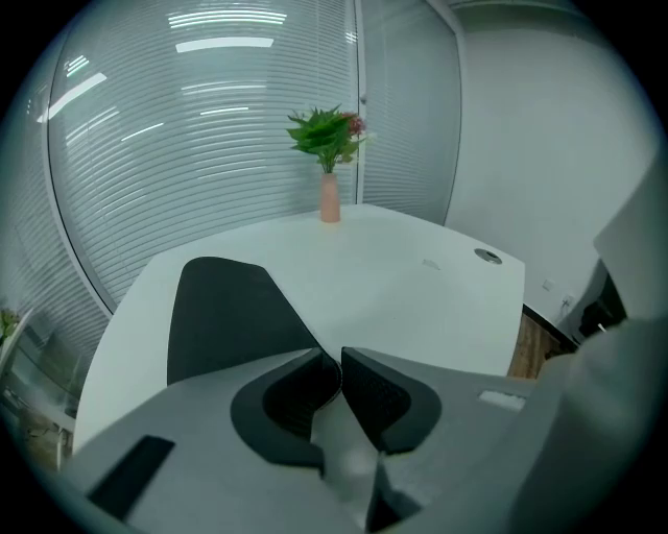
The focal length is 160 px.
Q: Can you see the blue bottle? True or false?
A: False.
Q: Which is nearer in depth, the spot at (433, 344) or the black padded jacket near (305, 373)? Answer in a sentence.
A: No black padded jacket in view, so I can't say.
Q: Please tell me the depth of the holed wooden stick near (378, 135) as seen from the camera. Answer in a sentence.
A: I don't see a holed wooden stick.
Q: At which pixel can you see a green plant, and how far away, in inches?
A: (325, 136), 10.8 in
